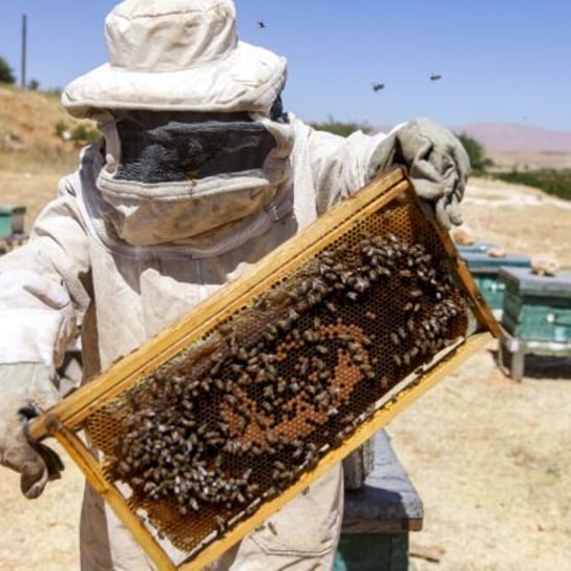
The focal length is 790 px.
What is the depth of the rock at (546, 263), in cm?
805.5
